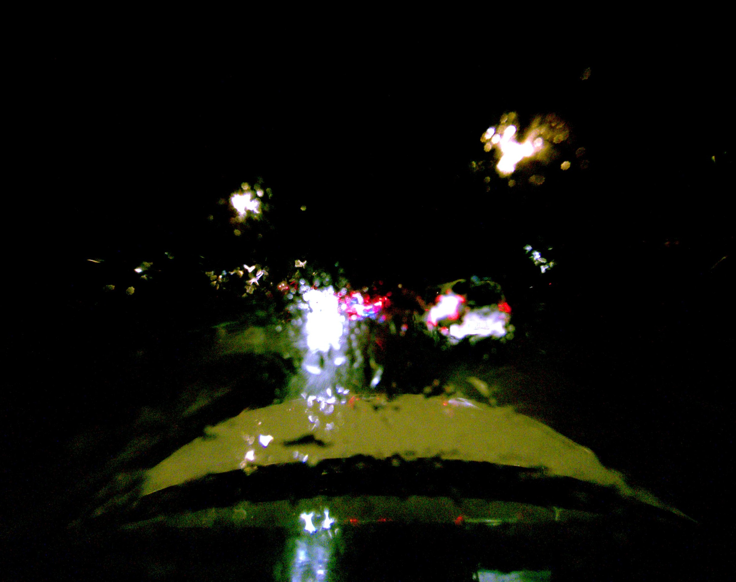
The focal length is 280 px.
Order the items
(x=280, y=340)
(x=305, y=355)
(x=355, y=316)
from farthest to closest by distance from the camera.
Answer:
(x=355, y=316) > (x=280, y=340) > (x=305, y=355)

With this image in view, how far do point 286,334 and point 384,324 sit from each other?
4365mm

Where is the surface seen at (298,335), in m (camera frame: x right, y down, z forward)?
(-3.19, 1.95, 11.75)

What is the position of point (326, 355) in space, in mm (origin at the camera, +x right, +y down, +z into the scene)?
(-1258, 1754, 7446)

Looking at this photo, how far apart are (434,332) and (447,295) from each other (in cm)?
142

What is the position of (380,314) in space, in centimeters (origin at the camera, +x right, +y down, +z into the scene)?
(34, 112, 1264)

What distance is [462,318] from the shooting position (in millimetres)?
6328

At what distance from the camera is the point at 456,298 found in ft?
21.2

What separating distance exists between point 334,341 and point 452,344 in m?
4.92

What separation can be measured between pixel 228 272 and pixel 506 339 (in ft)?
61.9

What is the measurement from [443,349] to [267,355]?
4.02 m

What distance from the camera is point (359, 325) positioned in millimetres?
12499

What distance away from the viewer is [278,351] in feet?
26.7

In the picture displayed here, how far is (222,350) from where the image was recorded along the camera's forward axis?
8.74 meters

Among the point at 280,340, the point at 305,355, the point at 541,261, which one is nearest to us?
the point at 305,355

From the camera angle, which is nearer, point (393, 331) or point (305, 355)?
point (305, 355)

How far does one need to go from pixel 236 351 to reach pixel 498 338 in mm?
7265

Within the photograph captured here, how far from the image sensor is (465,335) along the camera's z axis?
6.31 meters

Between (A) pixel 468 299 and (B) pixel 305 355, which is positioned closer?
(A) pixel 468 299

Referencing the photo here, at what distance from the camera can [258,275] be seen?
29686 millimetres

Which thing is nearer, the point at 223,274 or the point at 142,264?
the point at 142,264

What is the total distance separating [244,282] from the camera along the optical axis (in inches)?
1135

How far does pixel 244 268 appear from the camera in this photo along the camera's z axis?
29266 millimetres
